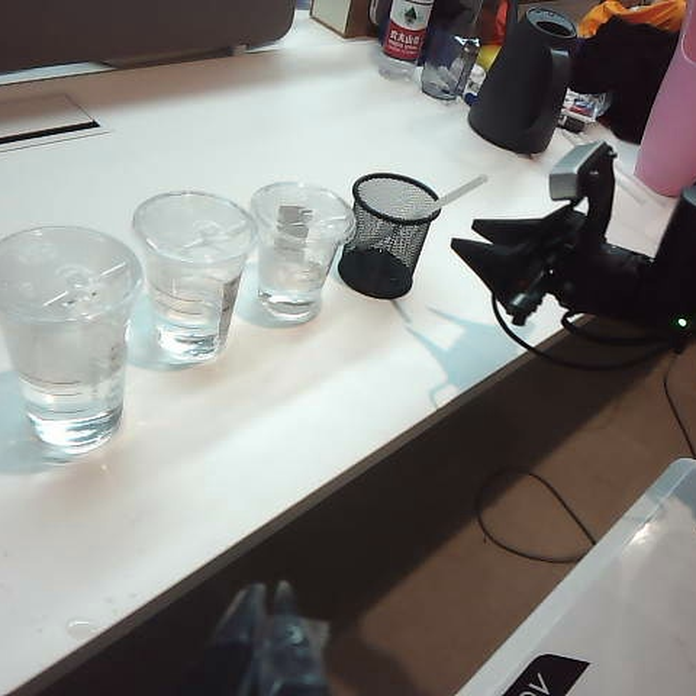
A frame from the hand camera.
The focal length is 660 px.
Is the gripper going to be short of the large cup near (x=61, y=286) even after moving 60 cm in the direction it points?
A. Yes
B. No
B
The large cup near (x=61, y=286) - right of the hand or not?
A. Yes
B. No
B
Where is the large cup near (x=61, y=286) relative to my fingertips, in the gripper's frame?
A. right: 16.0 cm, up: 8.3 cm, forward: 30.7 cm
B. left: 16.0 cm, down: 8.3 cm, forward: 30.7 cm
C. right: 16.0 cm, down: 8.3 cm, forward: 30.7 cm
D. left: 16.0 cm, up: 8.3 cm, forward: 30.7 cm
B
